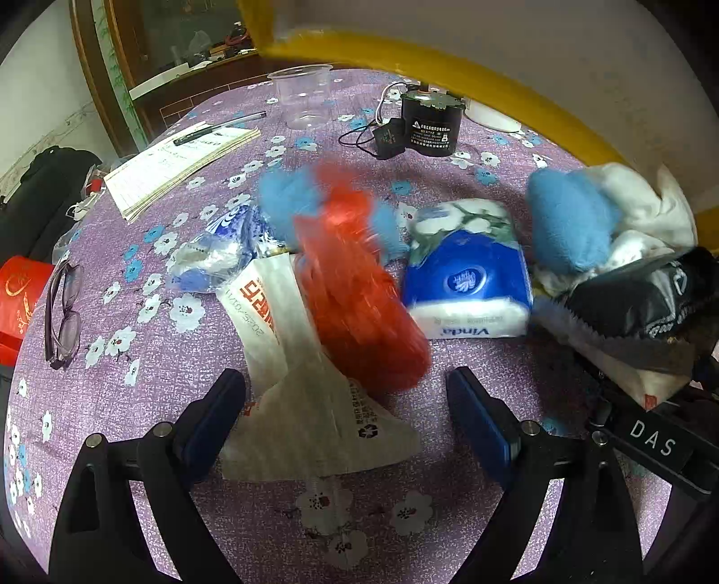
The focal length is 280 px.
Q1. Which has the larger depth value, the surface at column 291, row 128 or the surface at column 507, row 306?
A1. the surface at column 291, row 128

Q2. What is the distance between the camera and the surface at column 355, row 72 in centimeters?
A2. 45.1 centimeters

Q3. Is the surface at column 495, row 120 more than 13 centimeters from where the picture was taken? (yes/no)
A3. yes

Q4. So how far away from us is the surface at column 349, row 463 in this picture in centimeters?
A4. 7.8 centimeters

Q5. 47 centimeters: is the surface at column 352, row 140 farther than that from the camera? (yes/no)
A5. no

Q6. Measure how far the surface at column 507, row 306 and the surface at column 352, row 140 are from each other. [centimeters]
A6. 22.5 centimeters

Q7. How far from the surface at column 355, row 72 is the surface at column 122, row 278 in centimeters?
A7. 57.5 centimeters

